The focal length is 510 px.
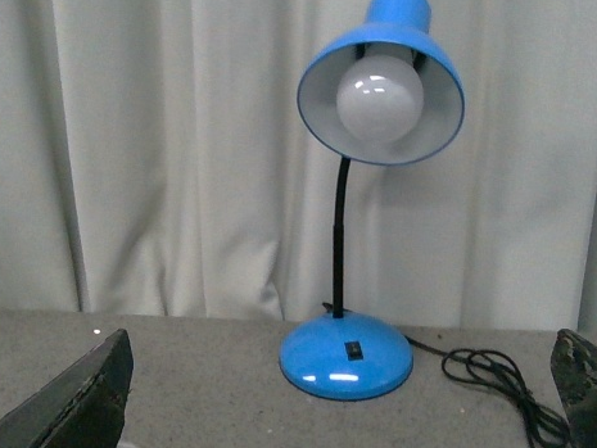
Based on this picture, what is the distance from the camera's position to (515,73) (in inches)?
20.60

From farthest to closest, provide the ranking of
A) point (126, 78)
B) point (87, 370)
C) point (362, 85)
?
point (126, 78) → point (362, 85) → point (87, 370)

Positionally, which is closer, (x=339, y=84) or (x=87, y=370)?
(x=87, y=370)

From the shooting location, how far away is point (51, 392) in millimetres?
78

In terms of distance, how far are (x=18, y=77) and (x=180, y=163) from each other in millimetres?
200

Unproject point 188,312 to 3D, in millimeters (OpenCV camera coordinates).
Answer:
(-142, 114, 654)

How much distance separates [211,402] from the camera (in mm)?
491

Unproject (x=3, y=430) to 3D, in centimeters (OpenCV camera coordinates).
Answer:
(-4.1, 2.9, 6.9)

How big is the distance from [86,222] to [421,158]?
1.357 ft

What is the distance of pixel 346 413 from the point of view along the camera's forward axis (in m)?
0.470

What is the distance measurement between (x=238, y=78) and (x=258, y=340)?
29.2 centimetres

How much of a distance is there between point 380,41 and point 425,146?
0.308 feet

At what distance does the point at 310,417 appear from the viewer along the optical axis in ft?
1.529

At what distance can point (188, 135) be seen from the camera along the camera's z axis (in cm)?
60.1

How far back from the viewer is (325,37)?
1.713ft

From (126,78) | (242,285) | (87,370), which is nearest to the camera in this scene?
(87,370)

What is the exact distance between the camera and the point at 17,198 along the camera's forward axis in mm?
603

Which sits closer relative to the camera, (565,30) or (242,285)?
(565,30)

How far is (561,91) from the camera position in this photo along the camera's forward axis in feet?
1.667

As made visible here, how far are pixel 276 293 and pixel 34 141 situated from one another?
1.104ft

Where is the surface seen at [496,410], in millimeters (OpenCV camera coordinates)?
(181, 170, 467)

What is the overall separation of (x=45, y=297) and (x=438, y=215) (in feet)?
1.665

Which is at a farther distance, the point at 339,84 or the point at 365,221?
the point at 365,221
